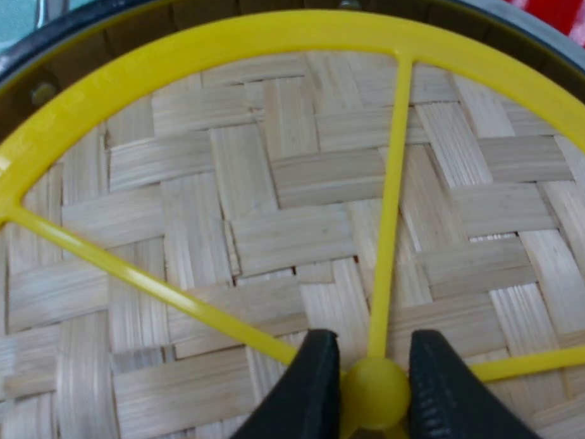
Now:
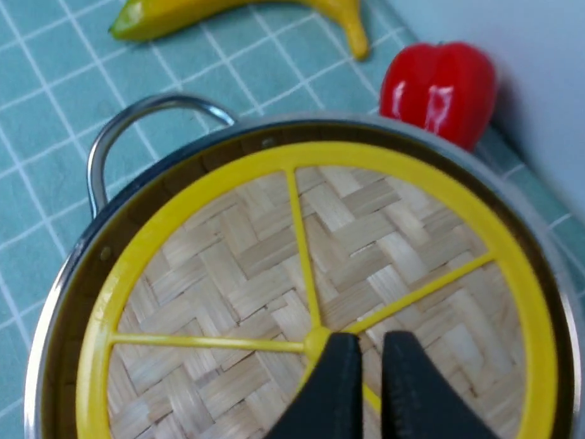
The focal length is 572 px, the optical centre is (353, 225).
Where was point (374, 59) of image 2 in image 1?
out of view
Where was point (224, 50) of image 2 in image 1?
out of view
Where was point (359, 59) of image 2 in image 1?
out of view
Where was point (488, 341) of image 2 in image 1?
out of view
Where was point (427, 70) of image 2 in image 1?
out of view
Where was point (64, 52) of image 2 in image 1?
out of view
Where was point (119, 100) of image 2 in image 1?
out of view
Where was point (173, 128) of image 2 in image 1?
out of view
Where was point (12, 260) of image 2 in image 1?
out of view
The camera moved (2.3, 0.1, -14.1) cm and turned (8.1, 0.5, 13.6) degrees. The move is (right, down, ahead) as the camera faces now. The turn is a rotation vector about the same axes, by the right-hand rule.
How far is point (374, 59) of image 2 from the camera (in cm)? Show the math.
Match in image 1: out of view, so can't triangulate
Depth by eye: about 45.9 cm
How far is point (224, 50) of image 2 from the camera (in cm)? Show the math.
Match in image 1: out of view, so can't triangulate
Depth by eye: about 46.6 cm
